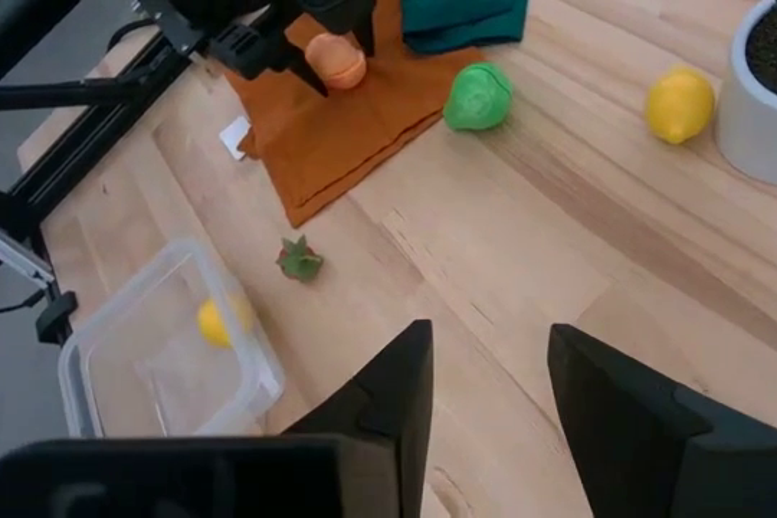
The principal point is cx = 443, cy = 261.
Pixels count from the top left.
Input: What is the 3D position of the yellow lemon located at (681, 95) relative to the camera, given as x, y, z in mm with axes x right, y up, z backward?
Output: (158, 110, -302)
